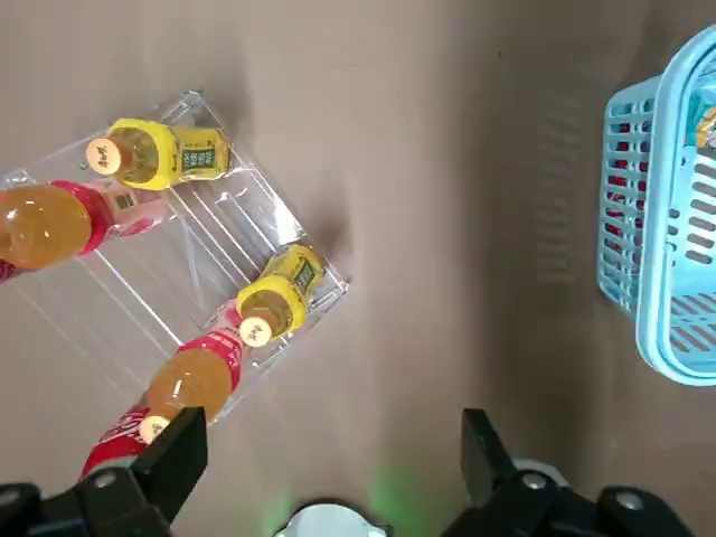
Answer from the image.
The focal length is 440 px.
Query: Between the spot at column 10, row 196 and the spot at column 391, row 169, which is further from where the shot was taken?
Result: the spot at column 391, row 169
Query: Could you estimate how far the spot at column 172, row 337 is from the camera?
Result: 61 centimetres
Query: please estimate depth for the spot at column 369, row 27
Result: 50 centimetres
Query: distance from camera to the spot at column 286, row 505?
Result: 70 centimetres
